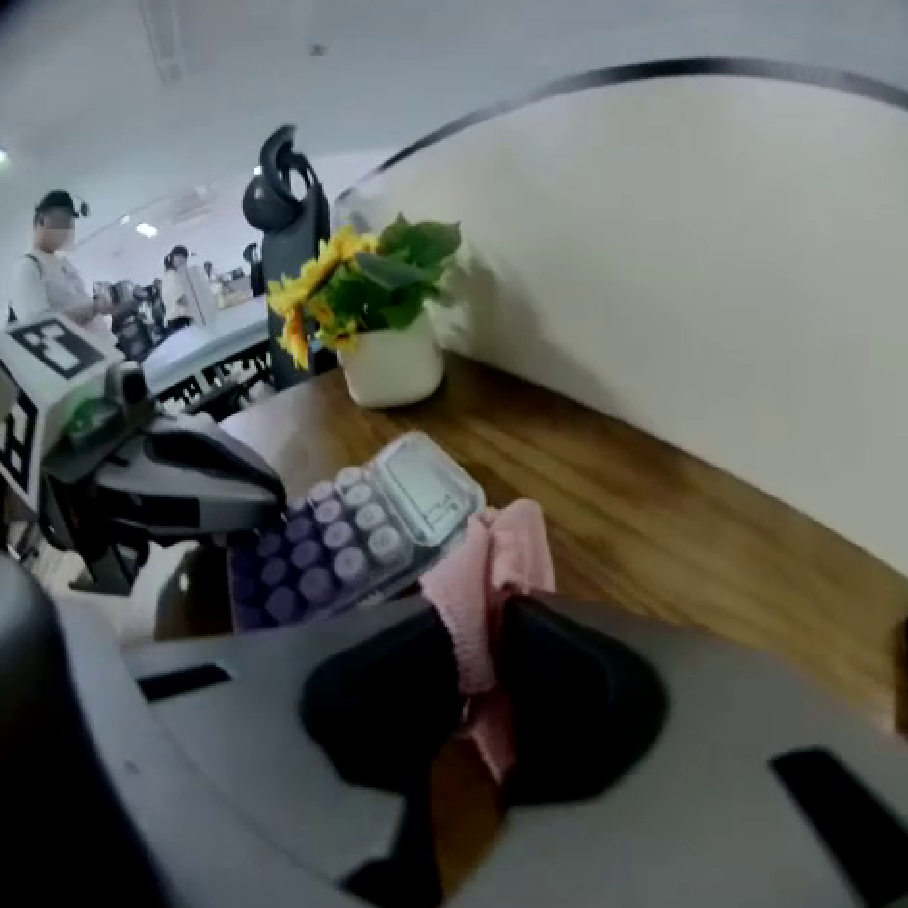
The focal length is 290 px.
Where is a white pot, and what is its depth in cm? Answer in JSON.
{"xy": [392, 365], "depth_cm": 26.7}
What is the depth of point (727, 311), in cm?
14.8
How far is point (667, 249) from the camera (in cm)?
15.7
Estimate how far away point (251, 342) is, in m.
0.82
